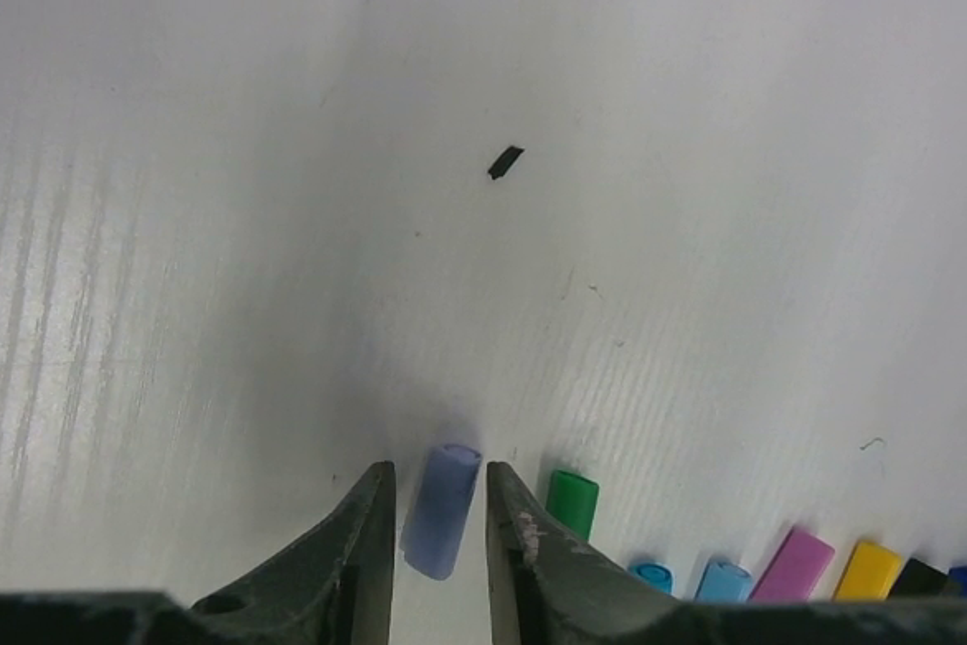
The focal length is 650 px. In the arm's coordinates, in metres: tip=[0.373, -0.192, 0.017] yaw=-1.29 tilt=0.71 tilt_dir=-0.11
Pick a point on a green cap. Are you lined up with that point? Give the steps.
Green cap: pixel (573, 494)
Going straight down, the gripper lands at: (438, 476)
Error right in the picture ≈ 0.034 m
Error up in the picture ≈ -0.008 m
Picture right, in the arm's axes = (cos(yaw), sin(yaw)) = (cos(-1.29), sin(-1.29)) = (0.277, -0.961)
Picture up, in the arm's axes = (-sin(yaw), cos(yaw)) = (0.961, 0.277)
Move = error right × picture right + error up × picture up = 0.034 × (0.277, -0.961) + (-0.008) × (0.961, 0.277) = (0.002, -0.035) m
Target = tip + move = (0.373, -0.192) + (0.002, -0.035) = (0.375, -0.227) m
Length of the move = √(0.002² + (-0.035)²) = 0.035 m
Lined up (within 0.02 m)? 0.035 ≥ 0.02, so no
